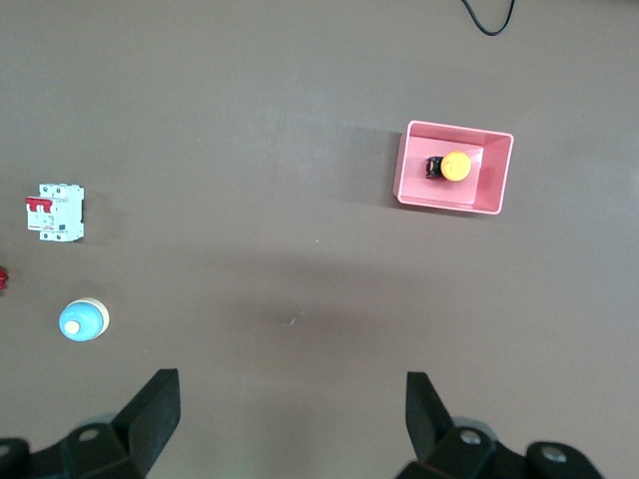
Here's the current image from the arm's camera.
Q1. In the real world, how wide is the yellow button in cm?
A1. 3.9 cm.

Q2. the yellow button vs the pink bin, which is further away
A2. The pink bin.

